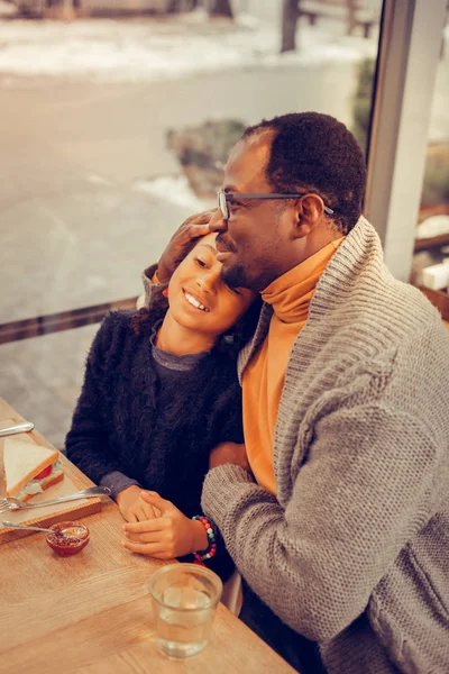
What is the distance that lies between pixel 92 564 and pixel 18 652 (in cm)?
21

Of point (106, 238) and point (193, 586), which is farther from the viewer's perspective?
point (106, 238)

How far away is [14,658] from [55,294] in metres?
1.76

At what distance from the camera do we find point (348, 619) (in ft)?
3.78

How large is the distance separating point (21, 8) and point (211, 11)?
2.08 feet

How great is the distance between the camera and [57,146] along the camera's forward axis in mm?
2496

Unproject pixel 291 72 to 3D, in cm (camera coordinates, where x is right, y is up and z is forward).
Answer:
(25, 100, 284)

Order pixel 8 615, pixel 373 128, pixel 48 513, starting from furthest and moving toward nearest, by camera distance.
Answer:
pixel 373 128
pixel 48 513
pixel 8 615

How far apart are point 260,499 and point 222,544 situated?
155 mm

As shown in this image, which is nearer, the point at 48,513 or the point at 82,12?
the point at 48,513

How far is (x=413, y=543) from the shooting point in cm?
127

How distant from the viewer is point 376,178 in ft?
9.12

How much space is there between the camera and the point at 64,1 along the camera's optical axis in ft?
7.48

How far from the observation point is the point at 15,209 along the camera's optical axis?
99.3 inches

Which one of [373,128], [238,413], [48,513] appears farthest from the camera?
[373,128]

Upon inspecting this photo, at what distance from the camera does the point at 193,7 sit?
2.46m

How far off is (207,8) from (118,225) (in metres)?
0.80

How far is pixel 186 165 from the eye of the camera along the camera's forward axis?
279 centimetres

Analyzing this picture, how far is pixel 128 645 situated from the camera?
1.07 m

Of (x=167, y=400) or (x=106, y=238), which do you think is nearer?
(x=167, y=400)

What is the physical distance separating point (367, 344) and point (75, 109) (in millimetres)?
1631

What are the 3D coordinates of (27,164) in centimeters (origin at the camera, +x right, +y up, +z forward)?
(-65, 57, 248)

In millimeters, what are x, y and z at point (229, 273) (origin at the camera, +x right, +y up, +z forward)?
(10, 122, 1447)
